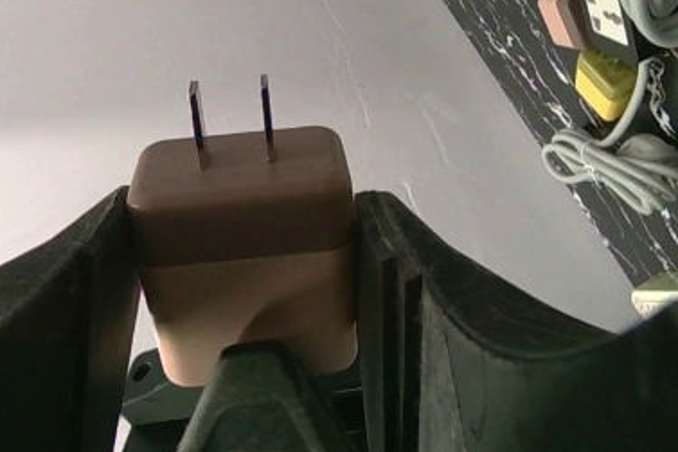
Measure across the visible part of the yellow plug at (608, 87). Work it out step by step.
Actual span ~ 4.2 cm
Edge pixels: (576, 74), (630, 97)
Span in pixels = sqrt((630 - 576)**2 + (97 - 74)**2) = 59 px
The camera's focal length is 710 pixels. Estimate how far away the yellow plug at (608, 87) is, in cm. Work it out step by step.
Depth = focal length * actual span / span in pixels = 710 * 4.2 / 59 = 50.5 cm
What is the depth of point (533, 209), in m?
0.749
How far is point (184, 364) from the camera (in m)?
0.141
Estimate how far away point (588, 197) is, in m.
0.685
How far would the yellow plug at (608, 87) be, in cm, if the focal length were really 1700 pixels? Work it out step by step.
Depth = focal length * actual span / span in pixels = 1700 * 4.2 / 59 = 121.0 cm
